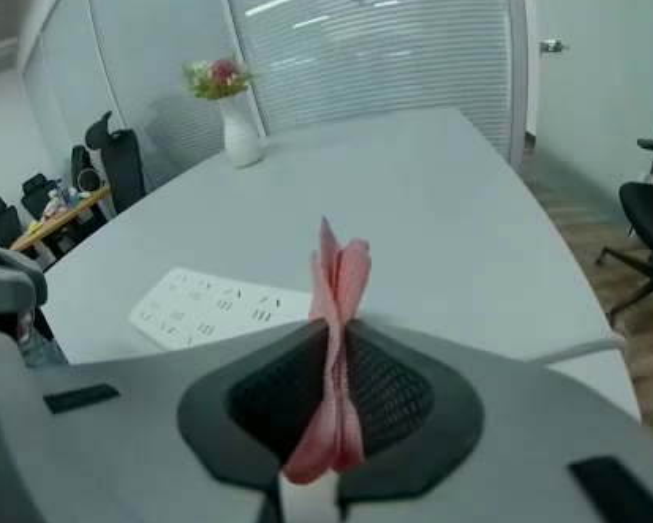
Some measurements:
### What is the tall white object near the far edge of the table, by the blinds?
It is a white vase holding flowers.

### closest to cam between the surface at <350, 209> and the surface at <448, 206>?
the surface at <448, 206>

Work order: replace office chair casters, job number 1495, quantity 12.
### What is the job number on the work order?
Job number 1495

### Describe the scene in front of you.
You are holding a pink cloth in your gripper above a pale table in an office-like room. A white board with rows of slots lies on the table, and a vase of flowers stands near the far edge. Behind the table are glass partitions with blinds, and there are black chairs to the sides.

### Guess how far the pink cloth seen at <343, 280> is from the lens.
about 11.1cm

